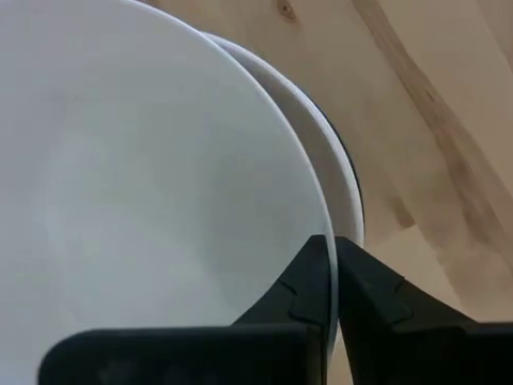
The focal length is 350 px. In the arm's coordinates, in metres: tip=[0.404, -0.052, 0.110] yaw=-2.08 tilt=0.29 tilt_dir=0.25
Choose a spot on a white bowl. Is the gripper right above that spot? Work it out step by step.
White bowl: pixel (145, 208)
Spot straight below the gripper: (358, 192)
Offset right in the picture ≈ -0.073 m
Offset up in the picture ≈ 0.008 m (measured in the arm's xy plane; from this camera angle, the point appears below the landing spot)
Picture right, in the arm's axes = (cos(yaw), sin(yaw)) = (cos(-2.08), sin(-2.08)) = (-0.487, -0.873)
Picture up, in the arm's axes = (-sin(yaw), cos(yaw)) = (0.873, -0.487)
Move = offset right · picture right + offset up · picture up = -0.073 · (-0.487, -0.873) + 0.008 · (0.873, -0.487) = (0.043, 0.060) m
Goal = tip + move = (0.404, -0.052) + (0.043, 0.060) = (0.447, 0.008) m
Length of the move = √(0.043² + 0.060²) = 0.074 m
Lined up (within 0.02 m)? 0.074 ≥ 0.02, so no
